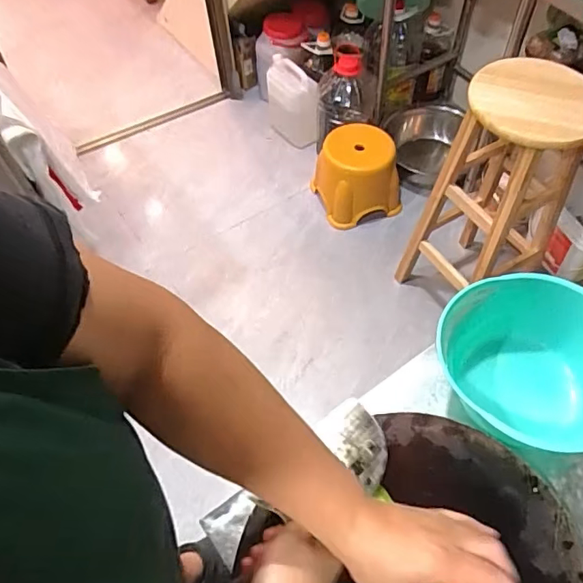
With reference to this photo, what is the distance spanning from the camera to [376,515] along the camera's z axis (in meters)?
0.384

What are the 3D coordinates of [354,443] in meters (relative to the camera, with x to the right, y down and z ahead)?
(0.068, 0.159, 0.524)

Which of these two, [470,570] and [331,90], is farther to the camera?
[331,90]

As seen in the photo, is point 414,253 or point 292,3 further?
point 292,3

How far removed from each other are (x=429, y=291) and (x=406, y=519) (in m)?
1.193

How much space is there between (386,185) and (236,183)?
1.689 feet

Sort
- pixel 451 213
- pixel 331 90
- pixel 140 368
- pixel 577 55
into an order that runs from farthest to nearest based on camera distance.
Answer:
pixel 331 90 > pixel 451 213 > pixel 577 55 > pixel 140 368

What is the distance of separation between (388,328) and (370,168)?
50.8cm

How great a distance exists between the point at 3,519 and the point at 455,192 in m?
1.143

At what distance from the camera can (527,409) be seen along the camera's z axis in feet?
1.940

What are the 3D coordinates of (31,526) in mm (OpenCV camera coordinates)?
(-106, 98, 225)

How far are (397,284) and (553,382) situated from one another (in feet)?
3.131

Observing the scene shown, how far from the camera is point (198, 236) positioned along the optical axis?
1676mm

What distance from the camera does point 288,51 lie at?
1.825m

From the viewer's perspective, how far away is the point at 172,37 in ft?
7.672

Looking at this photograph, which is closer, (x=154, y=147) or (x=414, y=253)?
(x=414, y=253)

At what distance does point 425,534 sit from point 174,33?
2517 millimetres

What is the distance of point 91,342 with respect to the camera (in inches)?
12.65

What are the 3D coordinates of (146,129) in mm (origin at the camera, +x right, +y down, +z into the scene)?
(-523, -603, 1969)

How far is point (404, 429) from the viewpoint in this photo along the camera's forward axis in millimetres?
556

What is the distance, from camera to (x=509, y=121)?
924mm

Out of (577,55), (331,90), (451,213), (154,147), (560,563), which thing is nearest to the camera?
(560,563)

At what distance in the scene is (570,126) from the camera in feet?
3.027
